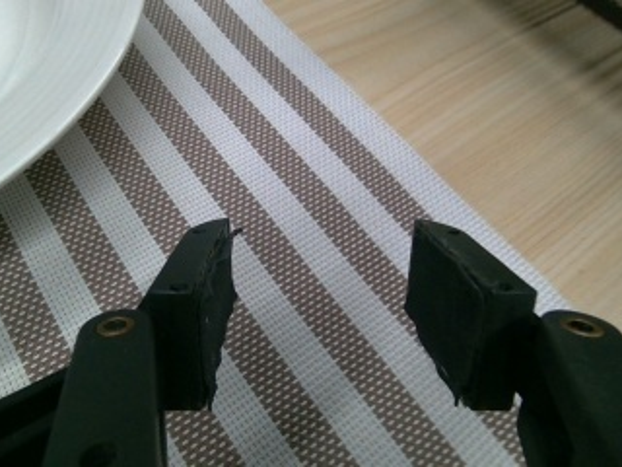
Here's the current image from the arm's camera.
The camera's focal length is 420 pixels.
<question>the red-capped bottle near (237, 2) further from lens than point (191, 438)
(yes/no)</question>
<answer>The camera can't see the red-capped bottle from here.</answer>
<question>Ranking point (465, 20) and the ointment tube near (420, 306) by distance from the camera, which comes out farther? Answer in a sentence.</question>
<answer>I can't spot any ointment tube.</answer>
